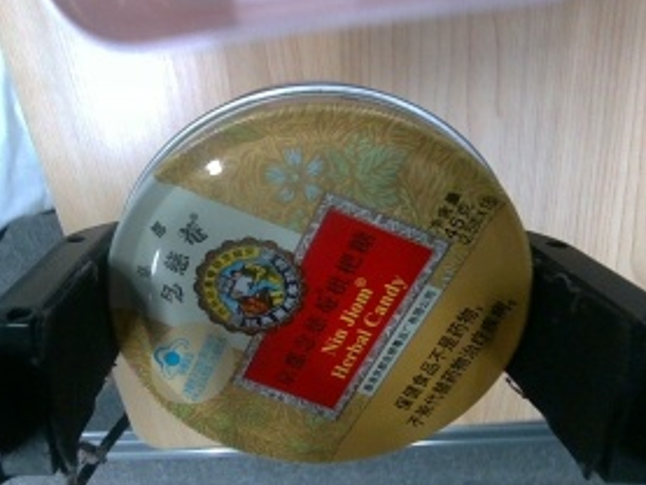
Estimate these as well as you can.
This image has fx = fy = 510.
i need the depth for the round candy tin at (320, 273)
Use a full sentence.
Looking through the camera, the round candy tin at (320, 273) is about 82 millimetres away.
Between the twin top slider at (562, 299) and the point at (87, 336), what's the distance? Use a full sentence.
I'd need a view that shows the twin top slider, and this one doesn't.
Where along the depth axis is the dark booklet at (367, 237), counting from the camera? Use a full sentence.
I can't spot any dark booklet.
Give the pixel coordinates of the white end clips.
I can't see the white end clips here.
